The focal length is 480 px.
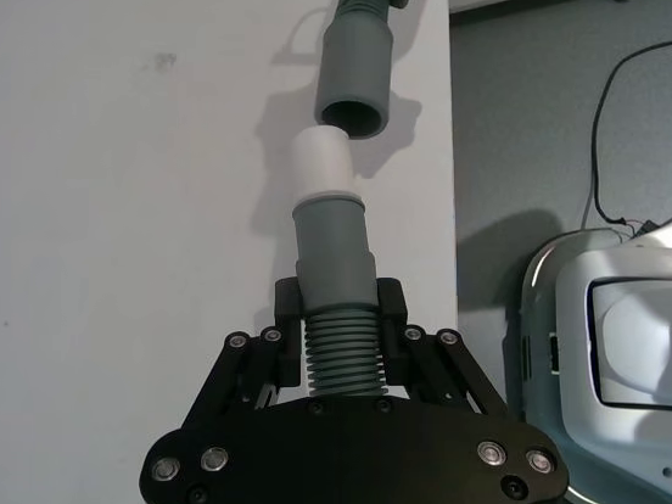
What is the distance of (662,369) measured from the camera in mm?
599

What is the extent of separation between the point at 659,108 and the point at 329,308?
1155 mm

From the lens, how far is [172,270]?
0.302 meters

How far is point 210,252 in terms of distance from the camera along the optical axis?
306mm

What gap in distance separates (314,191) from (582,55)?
3.835 ft

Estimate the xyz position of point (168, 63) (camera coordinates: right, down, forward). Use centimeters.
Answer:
(-13.3, -14.9, 37.1)

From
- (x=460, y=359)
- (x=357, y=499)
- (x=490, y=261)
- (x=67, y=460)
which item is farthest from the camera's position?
(x=490, y=261)

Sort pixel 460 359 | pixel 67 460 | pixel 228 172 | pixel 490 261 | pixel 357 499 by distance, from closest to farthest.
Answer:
pixel 357 499
pixel 460 359
pixel 67 460
pixel 228 172
pixel 490 261

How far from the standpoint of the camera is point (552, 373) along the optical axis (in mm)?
769

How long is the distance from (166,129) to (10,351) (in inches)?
7.08

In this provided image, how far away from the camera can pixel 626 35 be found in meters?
1.102

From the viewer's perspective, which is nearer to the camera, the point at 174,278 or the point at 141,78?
the point at 174,278

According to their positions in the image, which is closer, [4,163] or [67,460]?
[67,460]

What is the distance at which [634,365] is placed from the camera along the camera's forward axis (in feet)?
1.998

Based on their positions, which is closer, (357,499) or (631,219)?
(357,499)

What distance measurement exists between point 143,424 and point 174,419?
0.018 meters

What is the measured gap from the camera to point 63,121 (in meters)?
0.359

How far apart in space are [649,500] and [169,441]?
2.844 ft

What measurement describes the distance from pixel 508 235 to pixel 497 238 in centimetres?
2.2

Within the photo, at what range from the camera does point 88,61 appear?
379 mm

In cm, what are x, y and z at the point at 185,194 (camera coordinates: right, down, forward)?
(-10.4, -4.0, 32.6)

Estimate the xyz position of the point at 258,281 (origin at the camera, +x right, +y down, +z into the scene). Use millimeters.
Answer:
(-48, 18, 294)

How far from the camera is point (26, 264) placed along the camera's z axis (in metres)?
0.308
